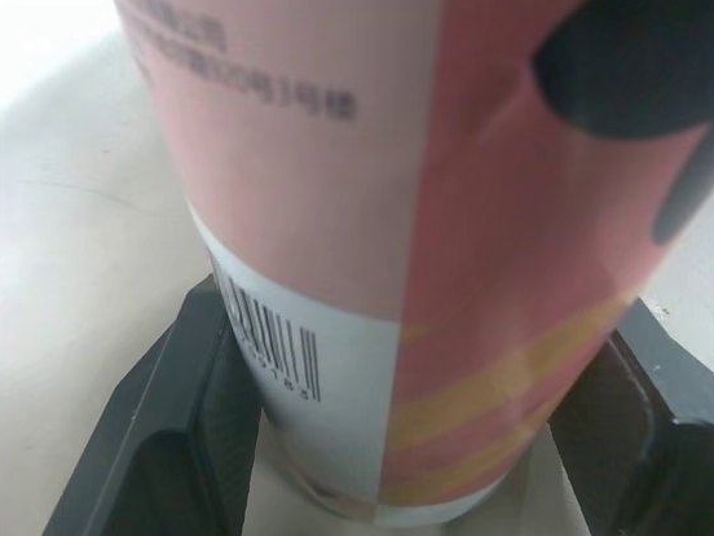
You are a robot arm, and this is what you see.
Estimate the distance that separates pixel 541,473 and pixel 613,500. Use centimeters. approx. 1.9 cm
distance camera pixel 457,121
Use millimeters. approx. 39 mm
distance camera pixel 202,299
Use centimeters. approx. 6.9 cm
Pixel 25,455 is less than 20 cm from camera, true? yep
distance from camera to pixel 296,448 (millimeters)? approx. 72 mm
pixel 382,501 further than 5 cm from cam yep
